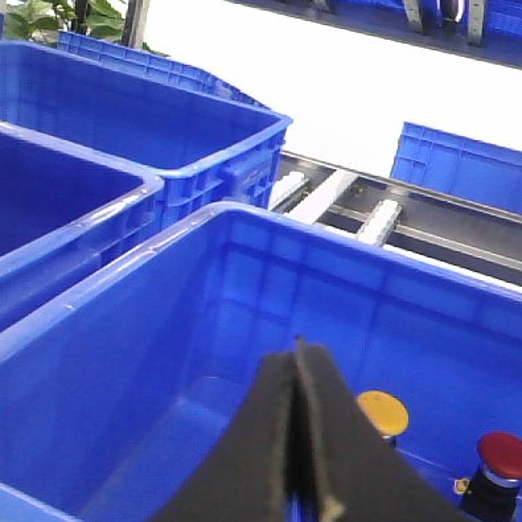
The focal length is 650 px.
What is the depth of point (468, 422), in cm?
47.3
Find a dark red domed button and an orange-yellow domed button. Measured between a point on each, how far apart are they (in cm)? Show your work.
Dark red domed button: pixel (508, 456), depth ~ 40.9 cm
Orange-yellow domed button: pixel (382, 407), depth ~ 42.8 cm
Gap across the image ~ 8.0 cm
Depth gap = 42.8 - 40.9 = 1.9 cm
Total distance = sqrt(gap across the image**2 + depth gap**2) = sqrt(8.0**2 + 1.9**2) = 8.2 cm
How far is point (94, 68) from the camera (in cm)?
83.7
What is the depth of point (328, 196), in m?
0.98
